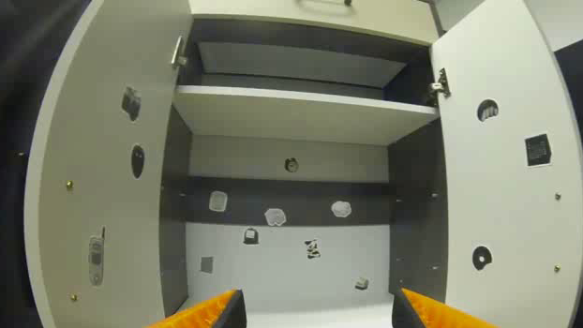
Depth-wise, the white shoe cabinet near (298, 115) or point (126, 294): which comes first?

point (126, 294)

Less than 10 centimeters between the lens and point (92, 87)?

no

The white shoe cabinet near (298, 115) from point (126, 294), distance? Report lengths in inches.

~17.2 inches

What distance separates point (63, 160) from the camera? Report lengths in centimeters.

~17.6 centimeters

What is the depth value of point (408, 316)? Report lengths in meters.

~0.116 meters

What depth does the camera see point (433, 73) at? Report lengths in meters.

~0.499 meters

